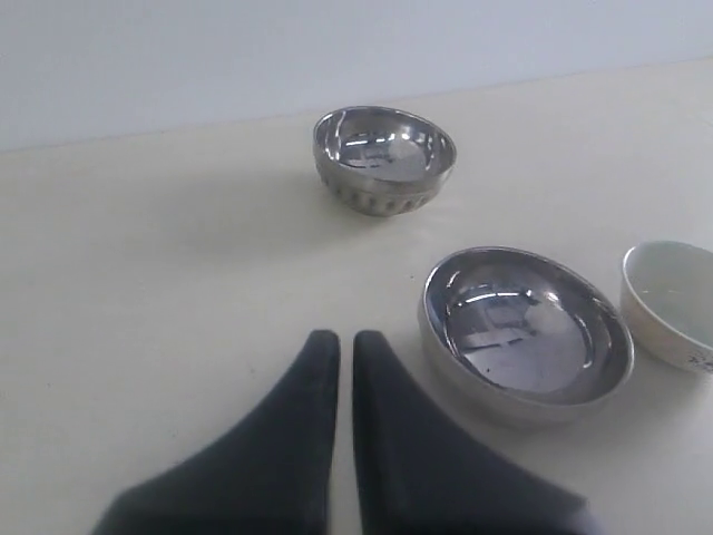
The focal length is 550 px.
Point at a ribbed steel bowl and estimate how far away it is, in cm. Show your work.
Location: (383, 158)
Endpoints: (314, 161), (455, 161)
Size in the image = 455 - 314 = 141 px
Real size: about 13.8 cm
Distance = focal length * real size / size in the image = 550 * 13.8 / 141 = 53.8 cm
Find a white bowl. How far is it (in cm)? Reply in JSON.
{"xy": [673, 302], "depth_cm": 48.6}
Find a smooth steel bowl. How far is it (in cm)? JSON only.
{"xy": [525, 331], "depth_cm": 42.0}
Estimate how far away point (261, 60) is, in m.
0.619
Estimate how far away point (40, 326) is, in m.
0.408
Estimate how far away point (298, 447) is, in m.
0.070
